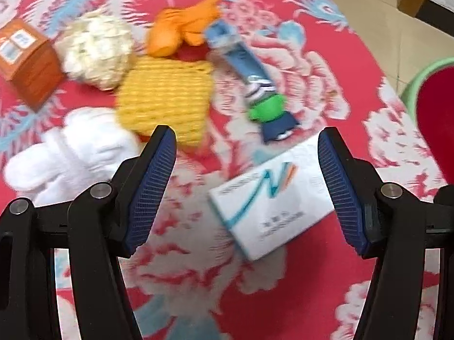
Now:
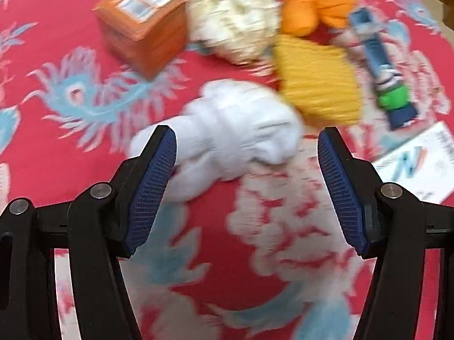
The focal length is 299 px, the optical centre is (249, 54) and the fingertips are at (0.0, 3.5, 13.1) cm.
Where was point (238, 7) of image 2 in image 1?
[93, 38]
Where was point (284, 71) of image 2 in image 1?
[123, 96]
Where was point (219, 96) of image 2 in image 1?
[70, 124]
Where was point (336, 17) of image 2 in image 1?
[195, 32]
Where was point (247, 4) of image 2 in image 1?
[99, 34]
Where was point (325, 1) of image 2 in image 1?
[184, 18]
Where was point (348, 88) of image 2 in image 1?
[189, 107]
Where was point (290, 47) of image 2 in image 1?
[144, 70]
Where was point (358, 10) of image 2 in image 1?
[215, 24]
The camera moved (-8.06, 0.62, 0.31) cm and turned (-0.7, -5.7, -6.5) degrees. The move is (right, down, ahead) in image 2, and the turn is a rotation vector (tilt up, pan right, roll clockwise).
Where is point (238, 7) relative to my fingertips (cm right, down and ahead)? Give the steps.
Match in image 1: (93, 38)
Lens distortion: too large to triangulate
Depth ~ 19.5 cm
Right of the camera = (x - centre x) * depth / focal length = (238 - 249) * 19.5 / 299 = -0.7 cm
Down from the camera = (y - centre y) * depth / focal length = (7 - 54) * 19.5 / 299 = -3.1 cm
Offset = (right, down, depth) - fingertips = (-0.7, -3.1, 19.5) - (0.0, 3.5, 13.1) = (-0.7, -6.6, 6.4) cm
If I closed now, would that point be between the fingertips? no
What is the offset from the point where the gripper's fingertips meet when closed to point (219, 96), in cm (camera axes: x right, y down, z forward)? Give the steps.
Match in image 1: (70, 124)
Lens distortion: too large to triangulate
Depth ~ 16.4 cm
Right of the camera = (x - centre x) * depth / focal length = (219 - 249) * 16.4 / 299 = -1.6 cm
Down from the camera = (y - centre y) * depth / focal length = (96 - 54) * 16.4 / 299 = 2.3 cm
Offset = (right, down, depth) - fingertips = (-1.6, 2.3, 16.4) - (0.0, 3.5, 13.1) = (-1.6, -1.2, 3.3) cm
If I closed now, would that point be between the fingertips? no
